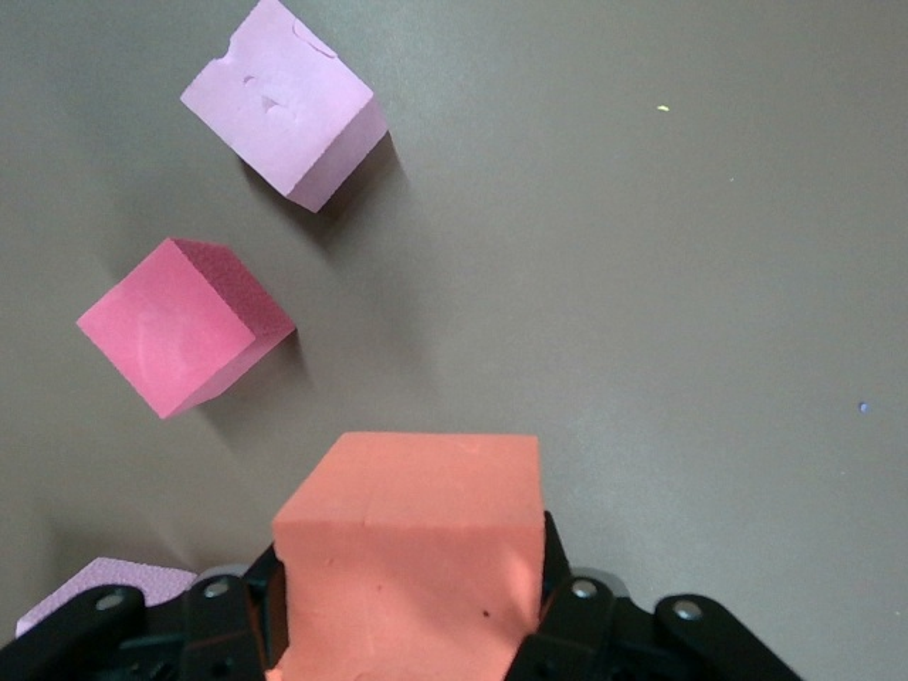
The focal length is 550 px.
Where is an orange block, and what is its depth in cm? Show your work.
Position in the image: (412, 538)
Opposite edges: (280, 556), (542, 556)
Apparent span = 542 − 280 = 262 px
Actual span ≈ 5.9 cm
Distance from the camera = focal length × actual span / apparent span = 550 × 5.9 / 262 = 12.4 cm
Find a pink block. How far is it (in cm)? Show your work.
Position in the image: (278, 98)
Opposite edges: (241, 157), (336, 54)
Apparent span = √((336 − 241)² + (157 − 54)²) = 140 px
Actual span ≈ 6.0 cm
Distance from the camera = focal length × actual span / apparent span = 550 × 6.0 / 140 = 23.6 cm
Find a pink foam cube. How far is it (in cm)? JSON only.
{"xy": [162, 585], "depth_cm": 30.5}
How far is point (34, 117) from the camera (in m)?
0.292
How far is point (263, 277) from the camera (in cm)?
30.2
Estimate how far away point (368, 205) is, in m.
0.298
